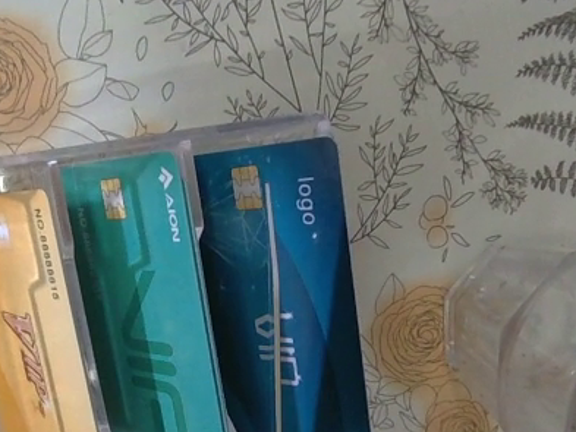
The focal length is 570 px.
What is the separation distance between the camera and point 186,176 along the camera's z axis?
0.138 metres

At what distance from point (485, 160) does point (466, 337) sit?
6.5cm

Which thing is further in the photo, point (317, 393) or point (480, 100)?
point (480, 100)

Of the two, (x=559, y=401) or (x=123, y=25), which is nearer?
(x=559, y=401)

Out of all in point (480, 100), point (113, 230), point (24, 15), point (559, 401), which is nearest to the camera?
point (559, 401)

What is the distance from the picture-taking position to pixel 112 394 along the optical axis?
0.168 m

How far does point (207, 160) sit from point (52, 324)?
0.062 m

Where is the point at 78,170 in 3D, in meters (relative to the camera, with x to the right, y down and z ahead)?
(-0.058, -0.012, 0.158)

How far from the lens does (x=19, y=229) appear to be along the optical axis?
153 mm

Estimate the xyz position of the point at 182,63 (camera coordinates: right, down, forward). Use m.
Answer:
(-0.035, -0.050, 0.190)

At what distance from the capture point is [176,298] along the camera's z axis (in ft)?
0.477

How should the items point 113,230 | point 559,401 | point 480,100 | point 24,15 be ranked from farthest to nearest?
1. point 480,100
2. point 24,15
3. point 113,230
4. point 559,401

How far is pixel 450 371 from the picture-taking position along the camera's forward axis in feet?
0.713

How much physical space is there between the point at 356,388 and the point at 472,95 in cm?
11.7

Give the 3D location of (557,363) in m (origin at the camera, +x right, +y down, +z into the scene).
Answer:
(0.064, 0.035, 0.135)

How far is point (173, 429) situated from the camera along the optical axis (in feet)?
0.507

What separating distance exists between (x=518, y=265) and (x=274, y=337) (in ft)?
0.281

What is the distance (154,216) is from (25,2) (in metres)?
0.091

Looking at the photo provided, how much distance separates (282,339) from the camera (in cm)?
14.9

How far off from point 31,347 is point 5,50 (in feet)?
0.309

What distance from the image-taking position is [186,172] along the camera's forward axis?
138 mm

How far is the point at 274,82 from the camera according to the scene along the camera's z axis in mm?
196

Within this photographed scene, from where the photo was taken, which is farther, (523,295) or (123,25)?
(123,25)
